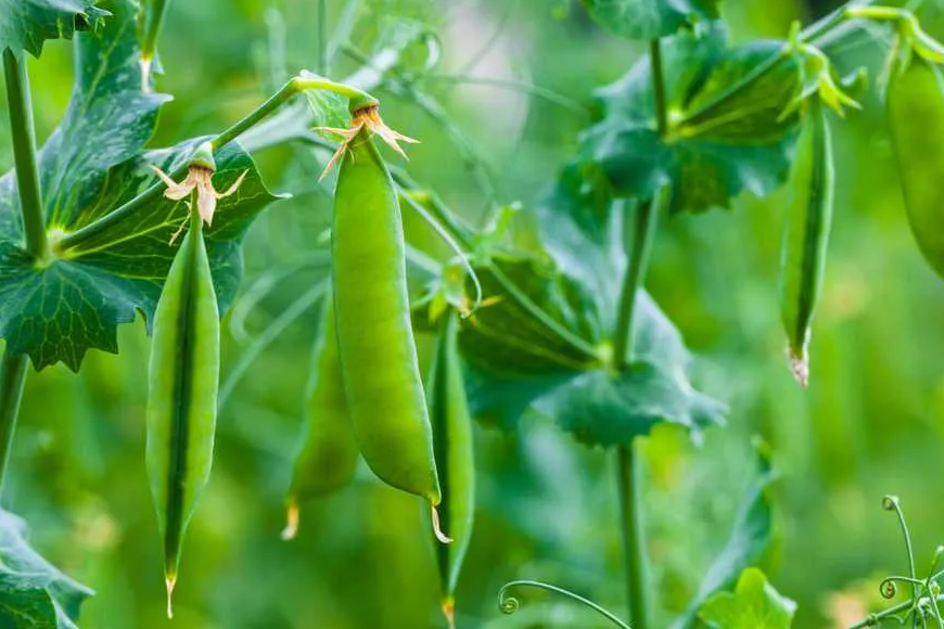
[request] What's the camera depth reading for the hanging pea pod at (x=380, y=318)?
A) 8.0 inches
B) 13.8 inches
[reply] B) 13.8 inches
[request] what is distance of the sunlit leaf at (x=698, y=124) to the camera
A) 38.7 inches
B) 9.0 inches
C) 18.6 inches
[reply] C) 18.6 inches
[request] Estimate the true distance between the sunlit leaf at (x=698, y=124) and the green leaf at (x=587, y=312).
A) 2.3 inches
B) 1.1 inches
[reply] A) 2.3 inches
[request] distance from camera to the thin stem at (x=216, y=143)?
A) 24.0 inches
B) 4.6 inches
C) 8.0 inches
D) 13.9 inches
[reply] D) 13.9 inches
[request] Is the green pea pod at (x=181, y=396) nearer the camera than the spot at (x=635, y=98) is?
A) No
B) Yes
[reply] B) Yes
